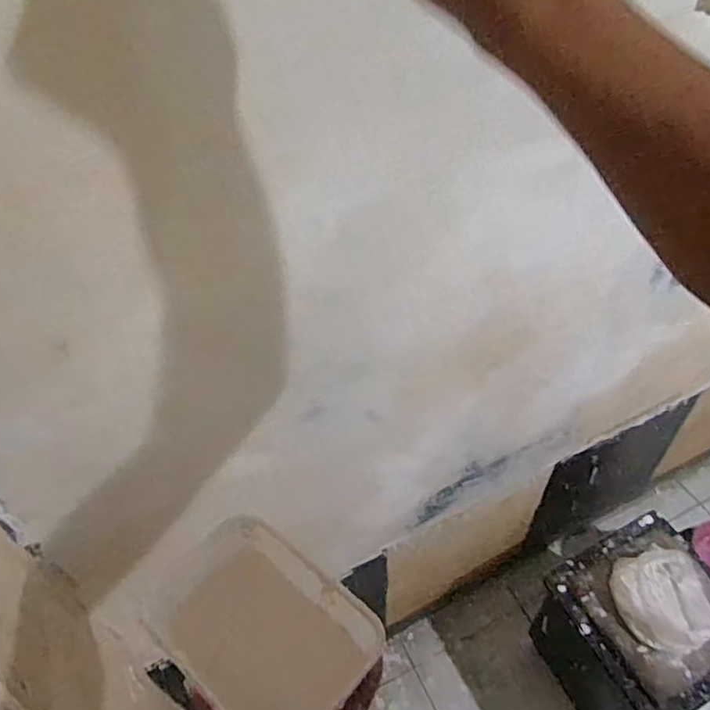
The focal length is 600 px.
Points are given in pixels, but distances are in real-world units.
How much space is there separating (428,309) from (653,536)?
33.37 inches

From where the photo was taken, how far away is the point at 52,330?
1.541 feet

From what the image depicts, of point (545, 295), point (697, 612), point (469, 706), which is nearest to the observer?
point (545, 295)

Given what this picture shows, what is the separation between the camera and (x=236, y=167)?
440 mm

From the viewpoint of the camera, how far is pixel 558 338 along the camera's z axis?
2.732 feet

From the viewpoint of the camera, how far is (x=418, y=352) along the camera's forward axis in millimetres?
703

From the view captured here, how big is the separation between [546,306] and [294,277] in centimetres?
37.2

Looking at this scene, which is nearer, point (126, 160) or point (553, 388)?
point (126, 160)

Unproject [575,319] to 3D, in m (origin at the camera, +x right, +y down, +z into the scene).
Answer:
(0.305, -0.049, 0.821)

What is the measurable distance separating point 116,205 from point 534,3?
11.81 inches

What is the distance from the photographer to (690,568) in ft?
3.63

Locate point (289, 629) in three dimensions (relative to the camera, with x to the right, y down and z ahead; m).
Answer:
(-0.053, 0.223, 0.497)

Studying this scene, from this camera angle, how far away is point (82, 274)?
0.45m

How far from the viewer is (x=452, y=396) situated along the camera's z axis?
80.7 centimetres

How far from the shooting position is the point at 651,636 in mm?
1024

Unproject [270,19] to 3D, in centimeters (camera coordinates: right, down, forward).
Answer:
(-5.3, -21.3, 37.8)

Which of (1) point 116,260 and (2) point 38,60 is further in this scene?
(1) point 116,260

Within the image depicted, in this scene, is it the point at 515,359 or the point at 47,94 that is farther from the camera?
the point at 515,359

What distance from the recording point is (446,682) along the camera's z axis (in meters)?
1.36

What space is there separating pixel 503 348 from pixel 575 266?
137 millimetres

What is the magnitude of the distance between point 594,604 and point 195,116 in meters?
1.06

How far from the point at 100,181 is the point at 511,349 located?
0.55 meters

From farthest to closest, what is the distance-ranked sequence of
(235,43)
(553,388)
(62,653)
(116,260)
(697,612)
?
(697,612), (553,388), (62,653), (116,260), (235,43)
